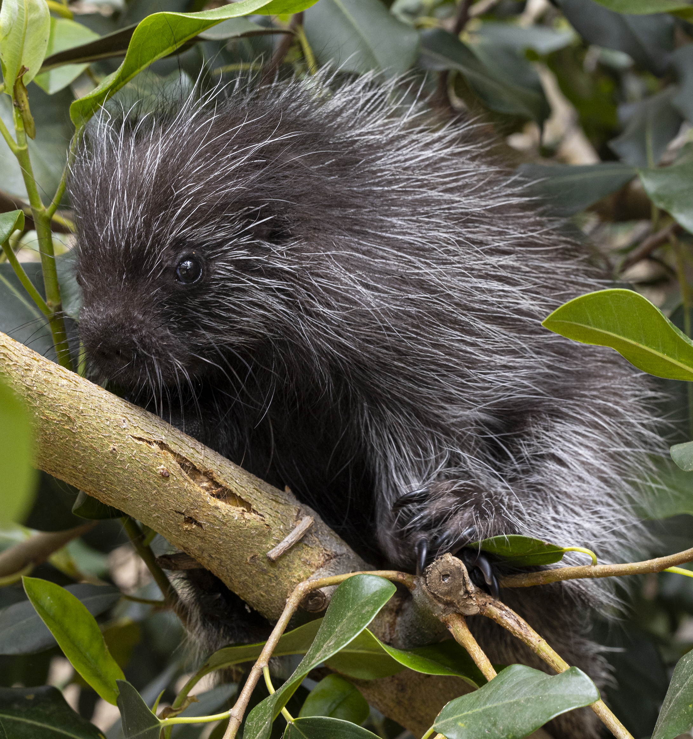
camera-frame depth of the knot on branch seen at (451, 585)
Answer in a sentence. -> The camera sees the knot on branch seen at (451, 585) at a depth of 41.0cm.
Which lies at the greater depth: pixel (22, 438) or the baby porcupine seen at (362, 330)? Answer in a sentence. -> For pixel (22, 438) versus the baby porcupine seen at (362, 330), the deeper object is the baby porcupine seen at (362, 330).
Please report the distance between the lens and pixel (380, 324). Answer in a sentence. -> From the viewpoint of this photo, pixel (380, 324) is 46.7cm away.
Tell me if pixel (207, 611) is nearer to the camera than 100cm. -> Yes
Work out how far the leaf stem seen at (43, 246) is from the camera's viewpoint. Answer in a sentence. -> The distance between the lens and the leaf stem seen at (43, 246) is 43.1cm.
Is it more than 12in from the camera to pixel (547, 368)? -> Yes
